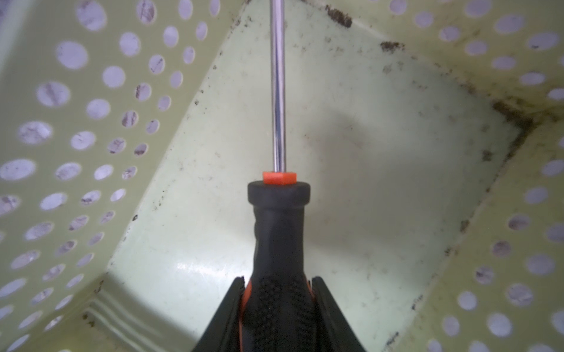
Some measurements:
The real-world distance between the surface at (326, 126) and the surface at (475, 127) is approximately 8.9 cm.
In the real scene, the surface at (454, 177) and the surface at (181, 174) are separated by 17.6 cm, point to point.
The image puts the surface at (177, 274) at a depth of 13.9 cm.
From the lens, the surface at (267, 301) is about 7.0 cm away.
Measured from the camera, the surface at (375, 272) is 12.9 cm away.
